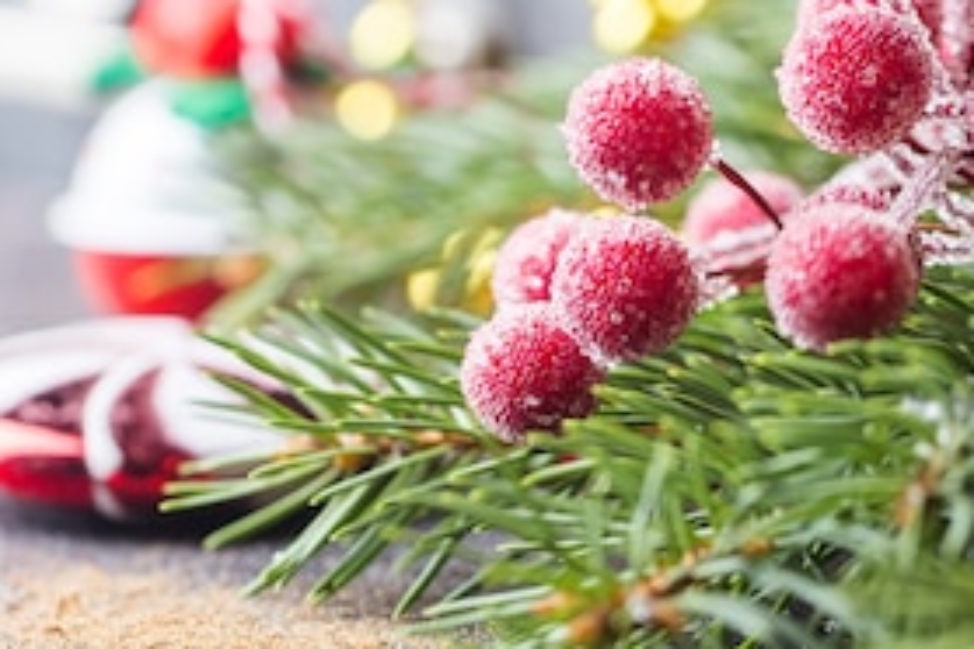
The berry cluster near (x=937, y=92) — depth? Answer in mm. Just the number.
313
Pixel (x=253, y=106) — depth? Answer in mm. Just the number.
416
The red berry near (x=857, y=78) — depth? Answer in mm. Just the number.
305
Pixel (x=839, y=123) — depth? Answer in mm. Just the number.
305
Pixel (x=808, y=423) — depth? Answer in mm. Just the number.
298
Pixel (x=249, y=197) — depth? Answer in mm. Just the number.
390
